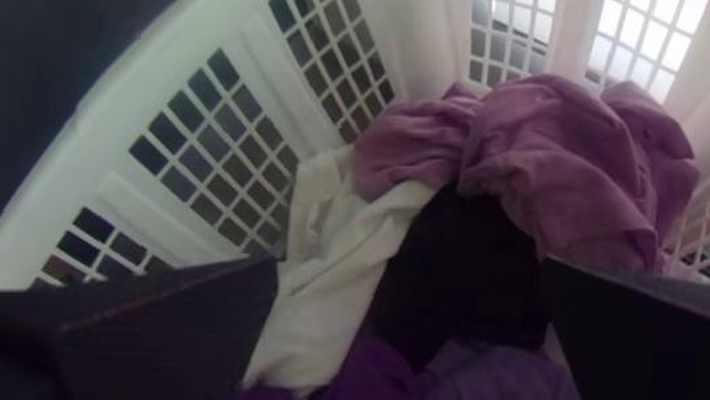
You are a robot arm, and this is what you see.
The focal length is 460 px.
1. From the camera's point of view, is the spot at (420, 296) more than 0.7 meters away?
No
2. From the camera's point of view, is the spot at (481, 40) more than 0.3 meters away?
Yes
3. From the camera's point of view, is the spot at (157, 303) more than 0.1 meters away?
No
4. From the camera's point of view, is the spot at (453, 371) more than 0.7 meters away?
No
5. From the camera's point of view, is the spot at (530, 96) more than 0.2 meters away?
Yes
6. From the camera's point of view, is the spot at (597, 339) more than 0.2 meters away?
No
